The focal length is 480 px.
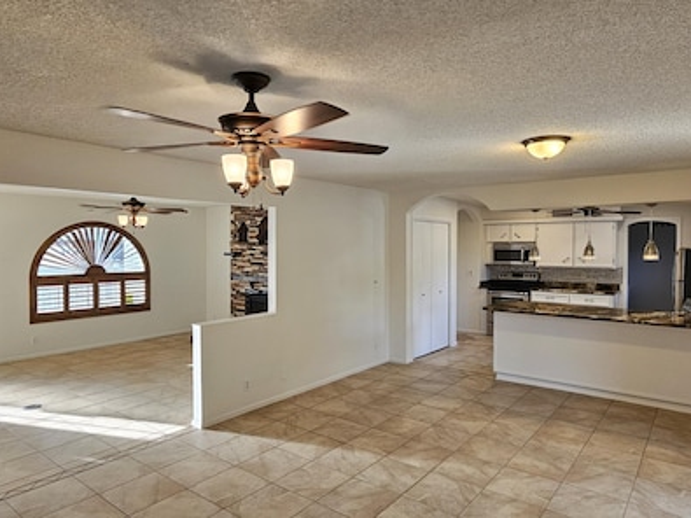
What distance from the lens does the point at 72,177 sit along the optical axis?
3.44 meters

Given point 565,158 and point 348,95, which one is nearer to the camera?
point 348,95

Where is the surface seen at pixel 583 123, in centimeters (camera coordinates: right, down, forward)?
(146, -83, 289)

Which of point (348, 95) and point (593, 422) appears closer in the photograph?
point (348, 95)

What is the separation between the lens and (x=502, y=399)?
489cm

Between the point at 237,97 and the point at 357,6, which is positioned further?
the point at 237,97

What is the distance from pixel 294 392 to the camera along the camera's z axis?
5148 millimetres

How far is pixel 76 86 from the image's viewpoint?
2.31 metres

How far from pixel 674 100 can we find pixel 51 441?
4940 mm

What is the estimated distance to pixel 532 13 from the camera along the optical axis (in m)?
1.54

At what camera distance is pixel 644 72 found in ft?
6.79

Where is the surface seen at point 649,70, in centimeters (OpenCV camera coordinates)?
(133, -82, 205)

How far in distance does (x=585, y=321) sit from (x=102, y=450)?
15.5 feet

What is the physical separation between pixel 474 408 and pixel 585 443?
1.07 m

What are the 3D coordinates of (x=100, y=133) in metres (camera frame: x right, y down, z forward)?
(-1.63, -0.83, 3.24)

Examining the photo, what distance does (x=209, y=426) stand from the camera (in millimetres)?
4234

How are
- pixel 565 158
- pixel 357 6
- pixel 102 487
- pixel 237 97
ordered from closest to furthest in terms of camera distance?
pixel 357 6
pixel 237 97
pixel 102 487
pixel 565 158

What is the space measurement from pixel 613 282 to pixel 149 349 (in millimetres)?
7434

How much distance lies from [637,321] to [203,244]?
7.05 m

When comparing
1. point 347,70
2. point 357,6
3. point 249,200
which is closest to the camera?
point 357,6

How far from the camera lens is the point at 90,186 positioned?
3.53m

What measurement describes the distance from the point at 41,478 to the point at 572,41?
405cm

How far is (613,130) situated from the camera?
3.05 m
